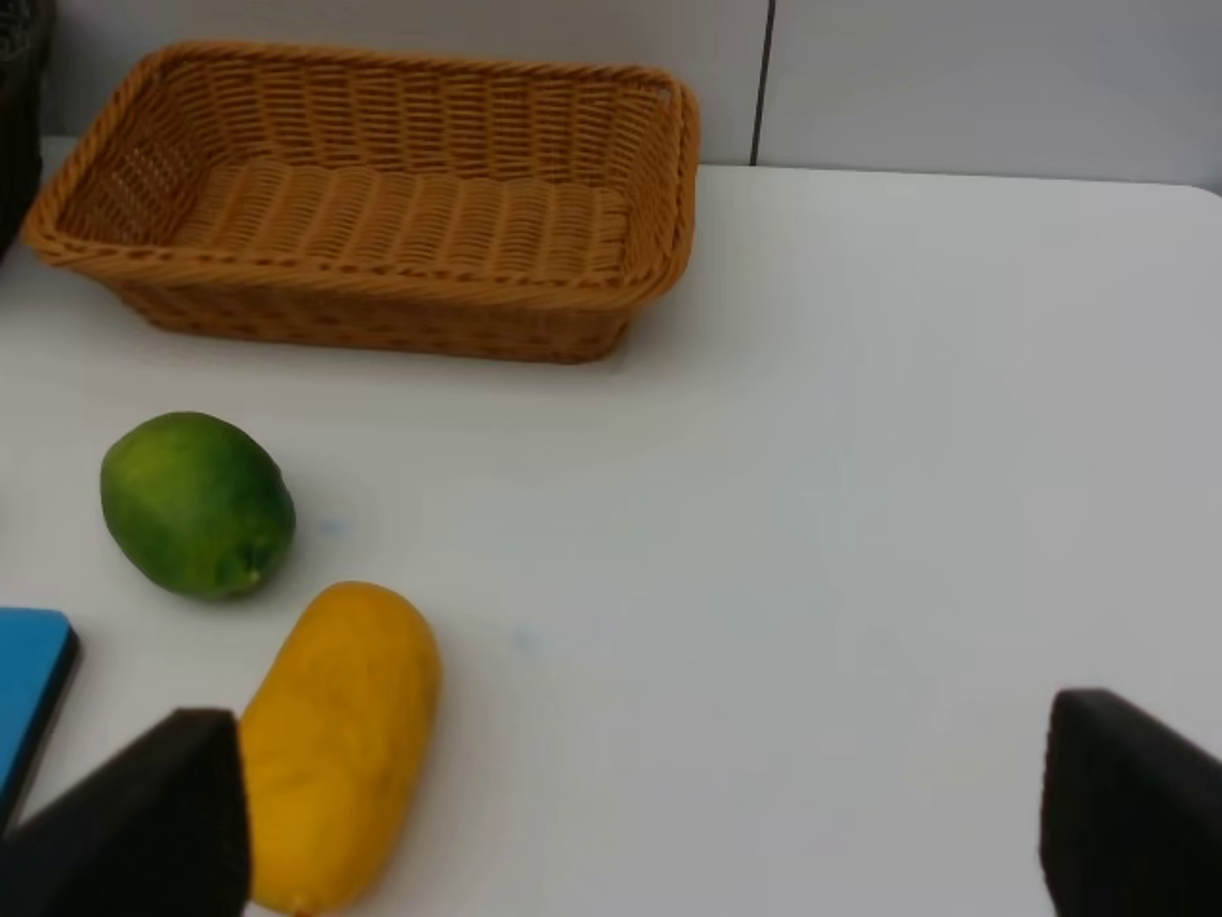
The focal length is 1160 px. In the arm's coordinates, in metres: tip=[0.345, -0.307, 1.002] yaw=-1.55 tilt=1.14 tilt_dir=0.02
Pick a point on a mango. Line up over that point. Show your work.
Mango: pixel (338, 742)
Spot straight below the gripper: below the image
Error right in the image ≈ -0.078 m
Error up in the image ≈ 0.123 m
Image right, in the arm's axes = (cos(yaw), sin(yaw)) = (cos(-1.55), sin(-1.55)) = (0.021, -1.000)
Image up, in the arm's axes = (-sin(yaw), cos(yaw)) = (1.000, 0.021)
Move = error right × image right + error up × image up = -0.078 × (0.021, -1.000) + 0.123 × (1.000, 0.021) = (0.121, 0.081) m
New position = tip + move = (0.345, -0.307) + (0.121, 0.081) = (0.466, -0.226) m
Length of the move = √(0.121² + 0.081²) = 0.146 m
Lined up before the move (within 0.02 m)? 0.146 ≥ 0.02, so no
